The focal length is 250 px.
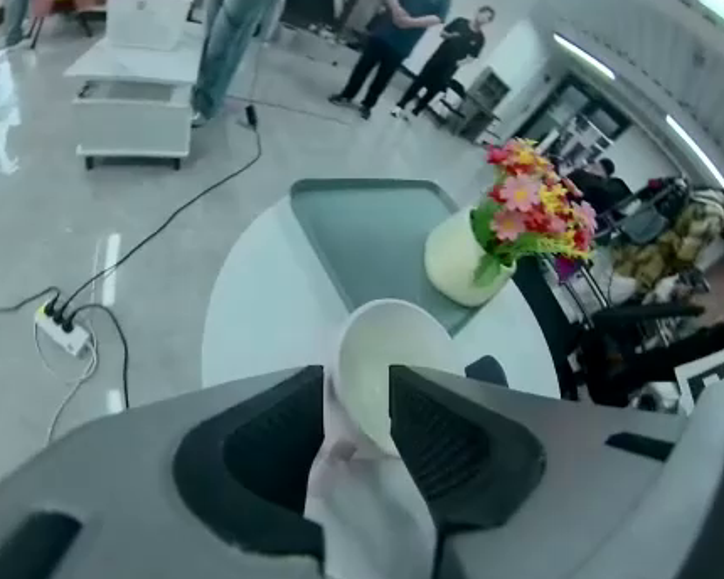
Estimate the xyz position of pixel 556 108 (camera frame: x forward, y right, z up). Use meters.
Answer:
(3.605, 4.032, 3.500)

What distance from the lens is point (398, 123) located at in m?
2.549

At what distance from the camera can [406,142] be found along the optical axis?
235.6 cm

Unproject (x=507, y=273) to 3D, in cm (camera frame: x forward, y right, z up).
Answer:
(27.4, 16.9, 1.4)

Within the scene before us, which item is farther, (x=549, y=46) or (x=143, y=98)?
(x=549, y=46)

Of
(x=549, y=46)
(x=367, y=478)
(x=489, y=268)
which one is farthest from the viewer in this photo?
(x=549, y=46)

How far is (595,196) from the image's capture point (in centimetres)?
146.8

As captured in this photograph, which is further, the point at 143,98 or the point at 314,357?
the point at 143,98

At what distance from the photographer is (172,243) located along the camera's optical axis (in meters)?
0.794

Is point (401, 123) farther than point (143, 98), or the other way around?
point (401, 123)

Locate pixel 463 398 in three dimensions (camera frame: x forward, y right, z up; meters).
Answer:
(0.072, 0.030, -0.033)

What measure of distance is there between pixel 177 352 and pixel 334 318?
0.708m

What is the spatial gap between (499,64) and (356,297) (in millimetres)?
4953

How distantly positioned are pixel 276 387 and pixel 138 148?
1.245m

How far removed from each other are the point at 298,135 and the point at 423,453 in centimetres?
183.1

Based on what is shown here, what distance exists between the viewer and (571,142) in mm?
1843

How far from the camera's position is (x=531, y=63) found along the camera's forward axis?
113.84 inches

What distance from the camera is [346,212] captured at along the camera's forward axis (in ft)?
1.001

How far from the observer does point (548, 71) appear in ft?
10.211

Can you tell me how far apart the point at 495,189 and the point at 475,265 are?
0.087m

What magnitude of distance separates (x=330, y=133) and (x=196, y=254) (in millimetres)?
1436

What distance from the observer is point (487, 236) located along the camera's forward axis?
25.4cm

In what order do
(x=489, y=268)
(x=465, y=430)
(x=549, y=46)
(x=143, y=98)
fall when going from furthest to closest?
(x=549, y=46), (x=143, y=98), (x=489, y=268), (x=465, y=430)
